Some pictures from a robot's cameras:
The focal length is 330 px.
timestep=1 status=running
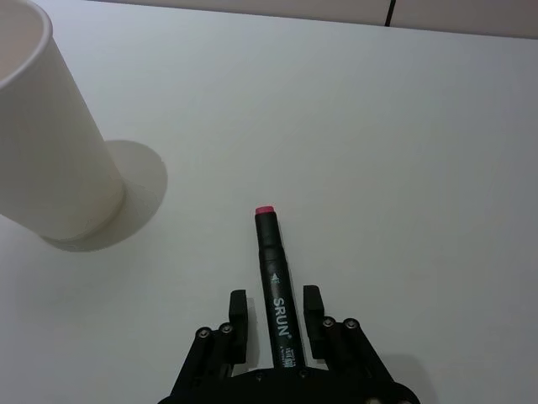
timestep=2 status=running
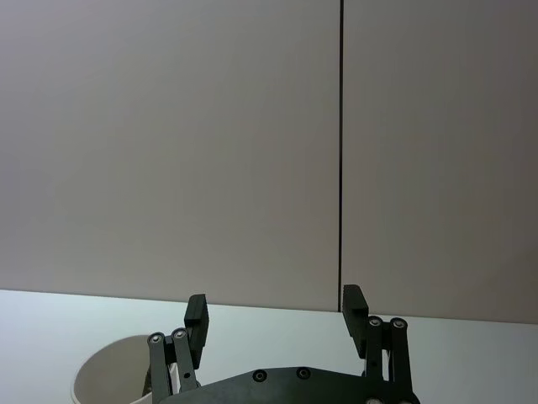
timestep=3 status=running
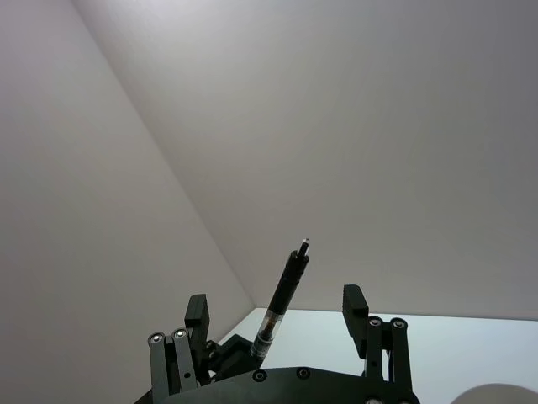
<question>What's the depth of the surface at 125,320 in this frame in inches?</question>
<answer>29.8 inches</answer>
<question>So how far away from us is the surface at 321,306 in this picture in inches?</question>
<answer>30.4 inches</answer>
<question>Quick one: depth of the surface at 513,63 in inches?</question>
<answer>13.3 inches</answer>
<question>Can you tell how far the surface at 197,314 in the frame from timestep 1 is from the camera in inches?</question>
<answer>7.4 inches</answer>
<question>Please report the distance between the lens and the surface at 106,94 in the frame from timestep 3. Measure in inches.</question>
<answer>32.0 inches</answer>
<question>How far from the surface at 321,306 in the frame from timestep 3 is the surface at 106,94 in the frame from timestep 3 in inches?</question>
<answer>28.8 inches</answer>
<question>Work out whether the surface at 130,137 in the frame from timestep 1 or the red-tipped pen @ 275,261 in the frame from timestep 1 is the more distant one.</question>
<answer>the surface at 130,137 in the frame from timestep 1</answer>
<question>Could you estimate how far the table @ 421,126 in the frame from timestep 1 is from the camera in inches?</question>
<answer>10.0 inches</answer>
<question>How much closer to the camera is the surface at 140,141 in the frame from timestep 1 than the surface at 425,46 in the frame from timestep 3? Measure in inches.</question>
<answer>4.8 inches</answer>
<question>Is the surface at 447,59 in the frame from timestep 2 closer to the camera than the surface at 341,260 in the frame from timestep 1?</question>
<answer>no</answer>
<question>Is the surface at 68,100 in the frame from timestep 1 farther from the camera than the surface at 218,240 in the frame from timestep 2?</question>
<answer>no</answer>
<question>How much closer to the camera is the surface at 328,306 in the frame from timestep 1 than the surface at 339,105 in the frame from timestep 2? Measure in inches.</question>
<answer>9.5 inches</answer>
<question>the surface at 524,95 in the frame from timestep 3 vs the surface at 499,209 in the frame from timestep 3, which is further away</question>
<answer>the surface at 499,209 in the frame from timestep 3</answer>
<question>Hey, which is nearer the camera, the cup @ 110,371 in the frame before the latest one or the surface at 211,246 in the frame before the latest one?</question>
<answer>the cup @ 110,371 in the frame before the latest one</answer>
